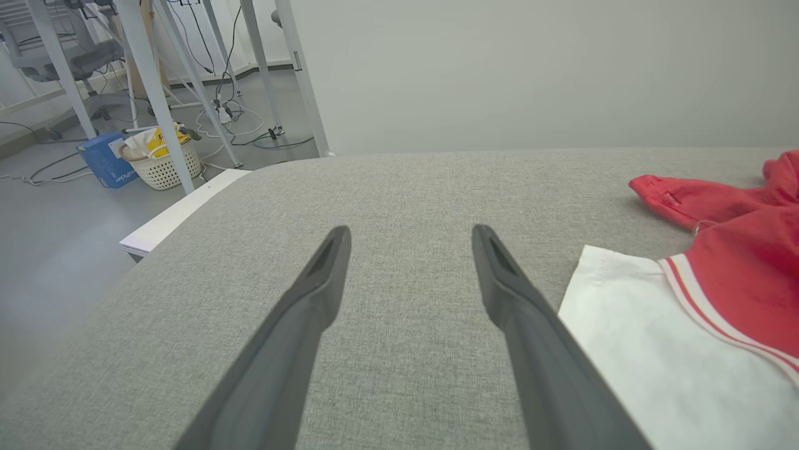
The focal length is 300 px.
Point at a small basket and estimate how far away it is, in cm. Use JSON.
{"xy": [153, 167], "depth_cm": 114.6}
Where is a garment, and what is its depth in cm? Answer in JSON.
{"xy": [733, 277], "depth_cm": 17.1}
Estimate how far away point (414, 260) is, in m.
0.229
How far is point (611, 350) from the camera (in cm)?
15.9
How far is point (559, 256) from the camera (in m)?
0.214
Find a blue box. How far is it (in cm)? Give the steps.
Pixel: (98, 150)
Endpoints: (97, 136), (120, 185)
Size in pixels = sqrt((120 - 97)^2 + (185 - 136)^2) = 54 px
Actual size ≈ 21.1 cm
Distance from the camera = focal length * actual size / size in pixels = 300 * 21.1 / 54 = 117.2 cm
